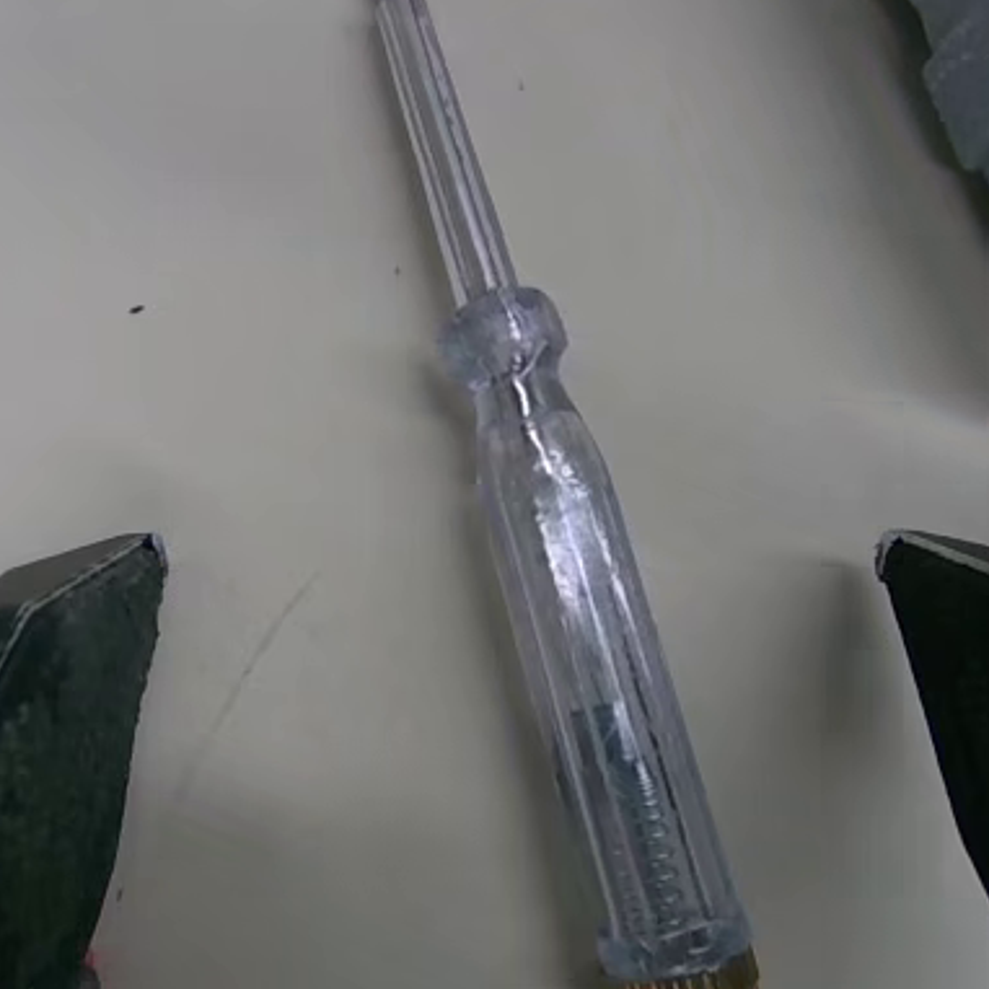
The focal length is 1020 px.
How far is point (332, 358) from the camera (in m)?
0.107
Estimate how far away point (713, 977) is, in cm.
8.9
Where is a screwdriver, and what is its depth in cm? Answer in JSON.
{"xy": [677, 946], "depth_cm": 8.9}
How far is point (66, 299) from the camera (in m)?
0.107
